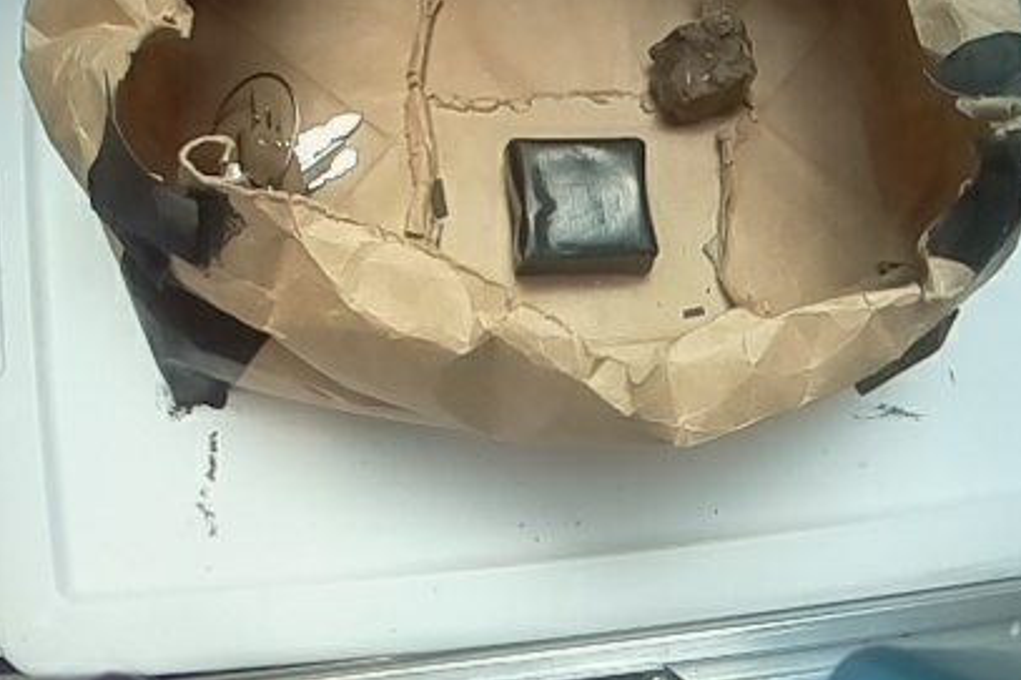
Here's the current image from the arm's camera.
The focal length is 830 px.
Q: Which image half, left or right, should the arm drop a lid in so it shares a side with the brown lumpy rock?
A: right
Q: Measured horizontally, which side edge of the photo is a longer distance from the brown lumpy rock: right or left?
A: left
